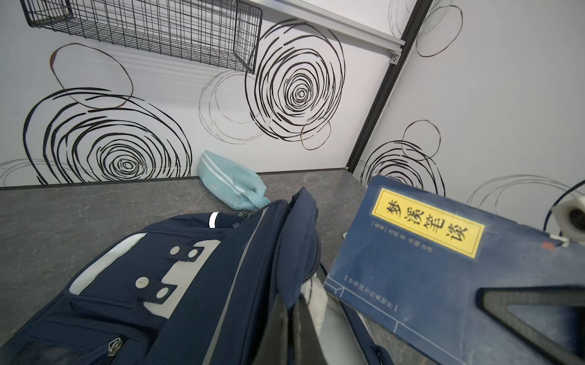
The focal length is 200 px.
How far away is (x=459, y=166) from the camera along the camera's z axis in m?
0.554

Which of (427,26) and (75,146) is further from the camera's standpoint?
(427,26)

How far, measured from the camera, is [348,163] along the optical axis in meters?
0.873

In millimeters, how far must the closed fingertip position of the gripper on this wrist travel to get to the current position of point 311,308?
28

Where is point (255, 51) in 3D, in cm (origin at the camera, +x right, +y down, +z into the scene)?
(-8.3, -29.7, 48.2)

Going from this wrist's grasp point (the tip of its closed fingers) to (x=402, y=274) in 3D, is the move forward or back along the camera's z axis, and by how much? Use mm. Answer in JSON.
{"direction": "forward", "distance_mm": 88}

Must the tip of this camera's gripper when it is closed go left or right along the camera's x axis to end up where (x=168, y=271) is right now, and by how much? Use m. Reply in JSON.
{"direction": "left", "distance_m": 0.174}

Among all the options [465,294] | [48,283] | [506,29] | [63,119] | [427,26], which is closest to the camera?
[465,294]

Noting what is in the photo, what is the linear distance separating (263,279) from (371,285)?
0.122 m

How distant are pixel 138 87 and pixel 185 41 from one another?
0.147 metres

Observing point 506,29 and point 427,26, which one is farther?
point 427,26

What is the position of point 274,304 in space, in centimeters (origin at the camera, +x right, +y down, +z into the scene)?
(-0.7, 4.6, 8.5)

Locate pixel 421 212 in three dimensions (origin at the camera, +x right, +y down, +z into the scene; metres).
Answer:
(0.126, 0.024, 0.197)

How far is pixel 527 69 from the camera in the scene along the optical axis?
1.432 ft

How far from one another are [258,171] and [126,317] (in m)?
0.505

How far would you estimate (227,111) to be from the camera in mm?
561

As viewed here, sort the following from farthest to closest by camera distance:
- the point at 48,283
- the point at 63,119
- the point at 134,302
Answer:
the point at 63,119 > the point at 48,283 > the point at 134,302

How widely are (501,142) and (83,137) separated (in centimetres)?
96.4

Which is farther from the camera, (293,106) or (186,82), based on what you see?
(293,106)

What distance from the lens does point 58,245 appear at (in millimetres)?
351

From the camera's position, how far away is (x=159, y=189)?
513 millimetres

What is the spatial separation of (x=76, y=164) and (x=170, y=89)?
0.277 m

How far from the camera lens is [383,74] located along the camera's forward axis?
69.5cm

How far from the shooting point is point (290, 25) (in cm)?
50.4

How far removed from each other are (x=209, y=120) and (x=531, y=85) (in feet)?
2.436

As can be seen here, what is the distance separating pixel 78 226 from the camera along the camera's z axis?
0.387 meters

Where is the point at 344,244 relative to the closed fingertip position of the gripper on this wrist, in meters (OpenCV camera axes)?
(0.054, 0.003, 0.107)
